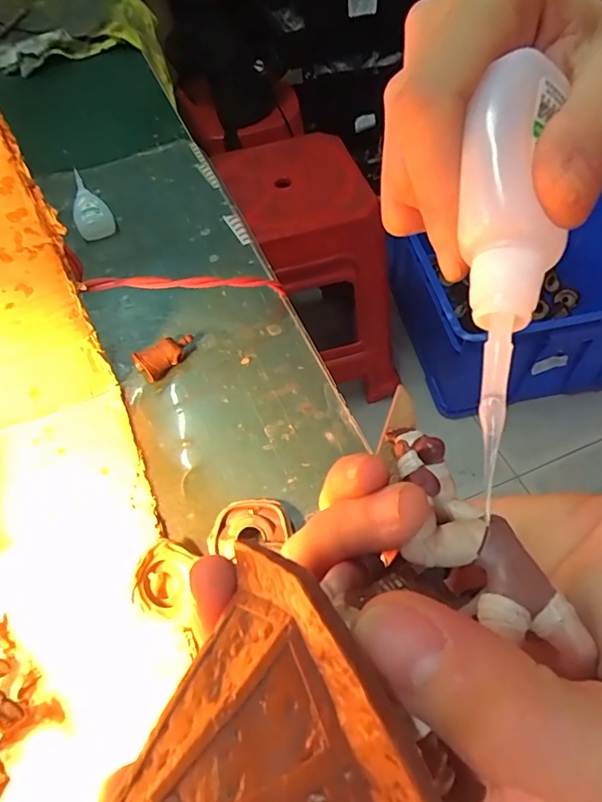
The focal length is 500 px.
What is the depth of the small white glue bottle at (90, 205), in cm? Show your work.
Edges: (74, 169), (113, 235)
Physical size ≈ 8.1 cm
Size in pixels = sqrt((113 - 74)^2 + (235 - 169)^2) = 77 px
Depth = focal length * physical size / size in pixels = 500 * 8.1 / 77 = 52.6 cm
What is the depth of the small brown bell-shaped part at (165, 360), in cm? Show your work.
Edges: (135, 367), (193, 337)
Physical size ≈ 5.2 cm
Size in pixels = sqrt((193 - 135)^2 + (367 - 337)^2) = 65 px
Depth = focal length * physical size / size in pixels = 500 * 5.2 / 65 = 40.0 cm
